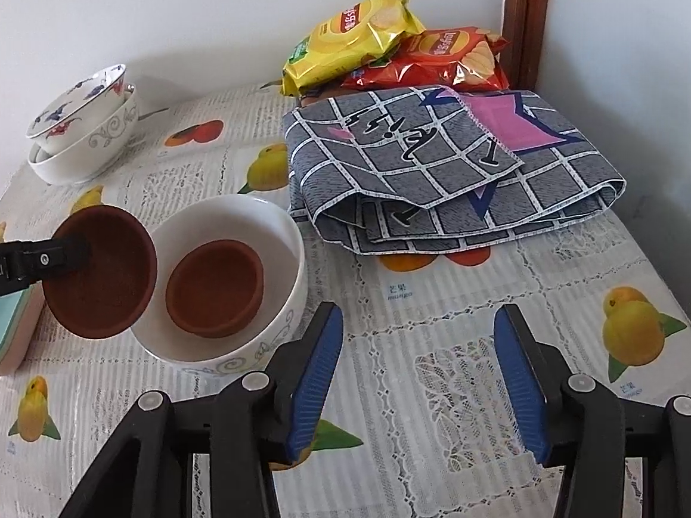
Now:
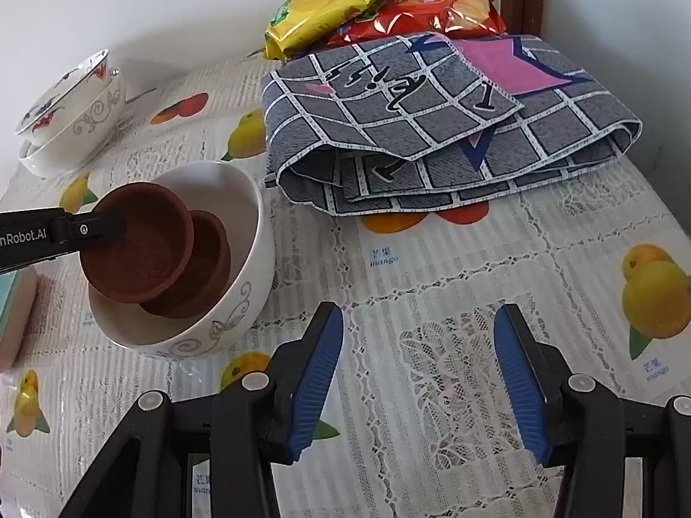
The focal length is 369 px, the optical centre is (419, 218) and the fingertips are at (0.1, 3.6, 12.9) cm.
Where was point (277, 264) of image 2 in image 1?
[307, 294]
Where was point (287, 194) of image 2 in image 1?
[320, 233]
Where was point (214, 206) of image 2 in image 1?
[247, 237]
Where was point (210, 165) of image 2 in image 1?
[246, 199]
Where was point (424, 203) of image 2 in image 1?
[436, 246]
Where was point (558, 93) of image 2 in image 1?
[554, 152]
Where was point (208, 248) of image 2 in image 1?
[243, 276]
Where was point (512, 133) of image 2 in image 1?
[512, 187]
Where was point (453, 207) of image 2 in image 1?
[460, 251]
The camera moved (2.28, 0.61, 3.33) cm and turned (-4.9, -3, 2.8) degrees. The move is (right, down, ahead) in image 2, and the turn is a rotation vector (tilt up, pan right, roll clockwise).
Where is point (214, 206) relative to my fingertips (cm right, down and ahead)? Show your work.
Same point in image 1: (247, 237)
Lens distortion: too large to triangulate
Depth by eye ≈ 20.2 cm
Right of the camera ≈ -12.6 cm
Down from the camera ≈ -0.8 cm
Offset = (right, down, depth) - fingertips = (-12.6, -0.8, 20.2) - (0.1, 3.6, 12.9) = (-12.7, -4.4, 7.3) cm
Between the fingers? no
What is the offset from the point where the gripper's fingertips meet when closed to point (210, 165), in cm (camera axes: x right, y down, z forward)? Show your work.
Same point in image 1: (246, 199)
Lens distortion: too large to triangulate
Depth by eye ≈ 19.6 cm
Right of the camera ≈ -12.7 cm
Down from the camera ≈ -3.2 cm
Offset = (right, down, depth) - fingertips = (-12.7, -3.2, 19.6) - (0.1, 3.6, 12.9) = (-12.8, -6.8, 6.7) cm
Between the fingers? no
